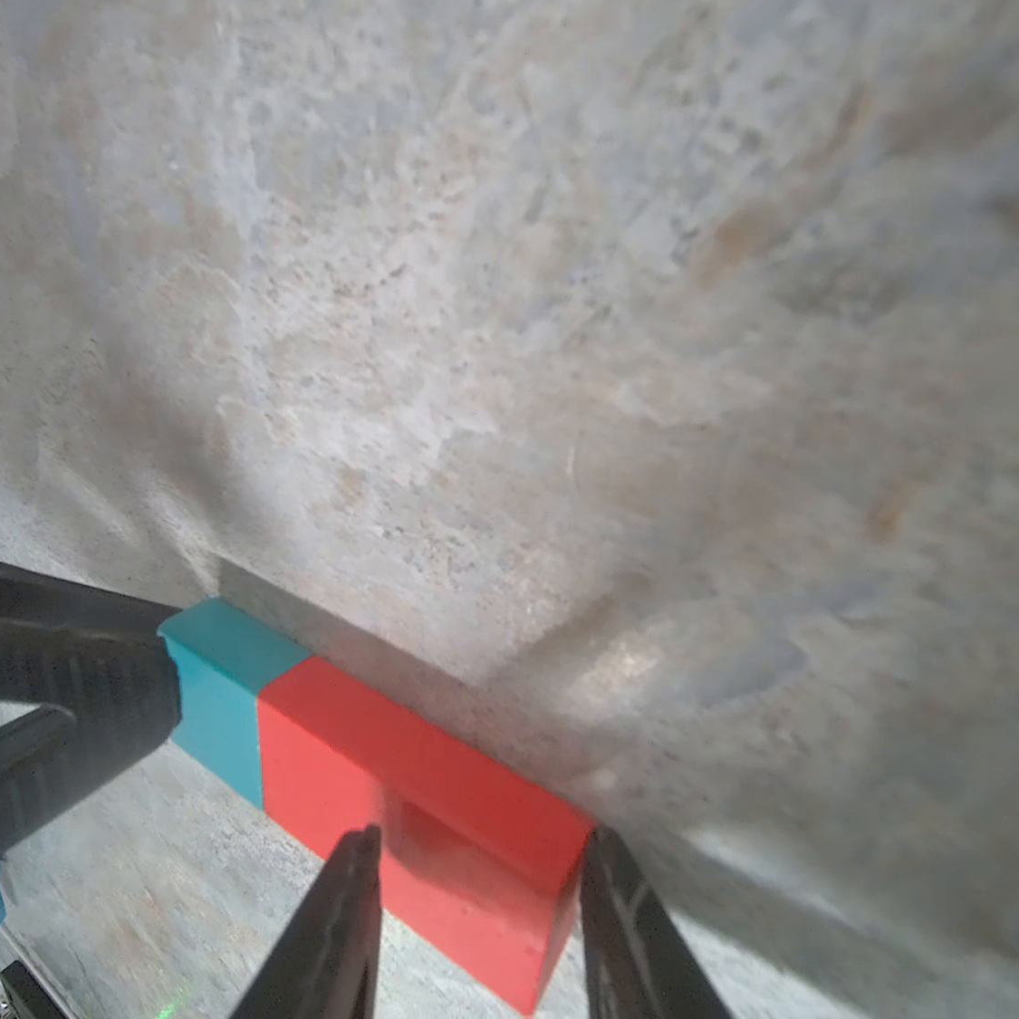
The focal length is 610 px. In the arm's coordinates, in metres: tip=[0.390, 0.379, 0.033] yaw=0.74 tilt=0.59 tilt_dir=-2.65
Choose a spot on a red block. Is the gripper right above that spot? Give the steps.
Red block: pixel (414, 750)
Going straight down, the gripper lands at: (482, 850)
Error right in the picture ≈ -0.016 m
Error up in the picture ≈ 0.008 m
Picture right, in the arm's axes = (cos(yaw), sin(yaw)) = (cos(0.74), sin(0.74)) = (0.738, 0.674)
Picture up, in the arm's axes = (-sin(yaw), cos(yaw)) = (-0.674, 0.738)
Move = error right · picture right + error up · picture up = -0.016 · (0.738, 0.674) + 0.008 · (-0.674, 0.738) = (-0.017, -0.005) m
New position = tip + move = (0.390, 0.379) + (-0.017, -0.005) = (0.373, 0.374) m
Distance to move = √((-0.017)² + (-0.005)²) = 0.018 m
Lined up (within 0.02 m)? 0.018 < 0.02, so yes
